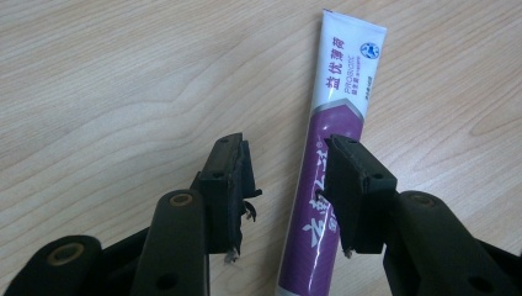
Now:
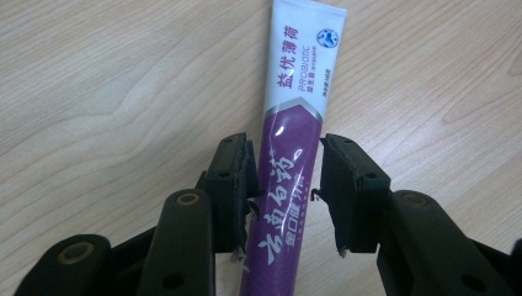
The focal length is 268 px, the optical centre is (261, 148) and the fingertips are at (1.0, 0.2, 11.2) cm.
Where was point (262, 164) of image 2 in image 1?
[307, 155]
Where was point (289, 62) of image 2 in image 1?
[337, 67]
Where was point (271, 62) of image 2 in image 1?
[320, 66]
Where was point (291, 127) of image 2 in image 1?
[336, 124]
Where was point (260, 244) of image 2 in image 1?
[304, 228]
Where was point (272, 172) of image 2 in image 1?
[319, 161]
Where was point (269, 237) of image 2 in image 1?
[313, 221]
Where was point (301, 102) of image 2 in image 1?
[346, 103]
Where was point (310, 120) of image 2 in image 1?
[354, 119]
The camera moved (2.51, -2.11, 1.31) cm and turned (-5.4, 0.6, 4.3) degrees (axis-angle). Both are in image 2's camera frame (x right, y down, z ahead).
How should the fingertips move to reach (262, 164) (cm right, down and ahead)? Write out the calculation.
In image 1: (307, 155)
Lens distortion: small
With the camera's turn undone = (307, 155) rotated by (5.4, -0.6, -4.3) degrees = (304, 126)
Parallax in x = 304 − 262 = 42 px
Pixels from centre = 304 − 261 = 43 px
Depth = (focal length × move right − pixels from centre × move ahead) / parallax = (268 × 2.51 − 43 × 1.31) / 42 = (672.68 − 56.33) / 42 = 616.35 / 42 = 14.7 cm
Right of the camera = (x − centre x) × depth / focal length = (262 − 261) × 14.7 / 268 = 0.1 cm
Down from the camera = (y − centre y) × depth / focal length = (164 − 148) × 14.7 / 268 = 0.9 cm
From the fingertips = (right, down, depth) − fingertips = (0.1, 0.9, 14.7) − (1.0, 0.2, 11.2) = (-0.9, 0.7, 3.5) cm
Would the fingertips close on that exact spot? no
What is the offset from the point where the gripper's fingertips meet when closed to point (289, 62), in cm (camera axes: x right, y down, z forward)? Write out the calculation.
In image 1: (337, 67)
Lens distortion: small
With the camera's turn undone = (337, 67) rotated by (5.4, -0.6, -4.3) degrees = (329, 33)
Parallax in x = 329 − 289 = 40 px
Pixels from centre = 329 − 261 = 68 px
Depth = (focal length × move right − pixels from centre × move ahead) / parallax = (268 × 2.51 − 68 × 1.31) / 40 = (672.68 − 89.08) / 40 = 583.6 / 40 = 14.6 cm
Right of the camera = (x − centre x) × depth / focal length = (289 − 261) × 14.6 / 268 = 1.5 cm
Down from the camera = (y − centre y) × depth / focal length = (62 − 148) × 14.6 / 268 = -4.7 cm
From the fingertips = (right, down, depth) − fingertips = (1.5, -4.7, 14.6) − (1.0, 0.2, 11.2) = (0.5, -4.9, 3.4) cm
Would the fingertips close on that exact spot? no
